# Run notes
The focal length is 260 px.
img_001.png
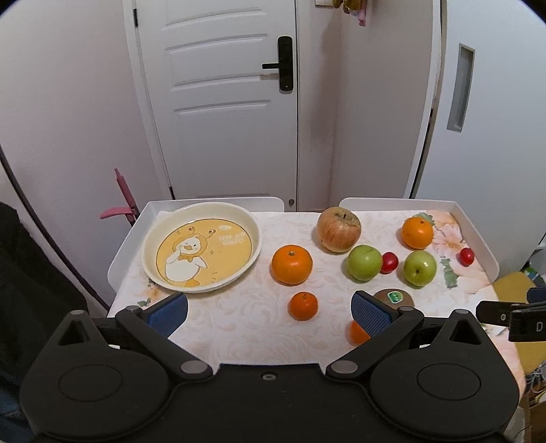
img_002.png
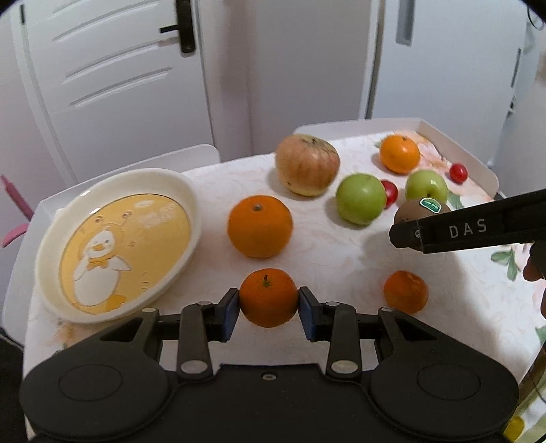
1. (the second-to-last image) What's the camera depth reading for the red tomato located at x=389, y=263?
Approximately 36.0 cm.
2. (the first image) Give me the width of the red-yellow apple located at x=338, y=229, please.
Looks like 6.9 cm.
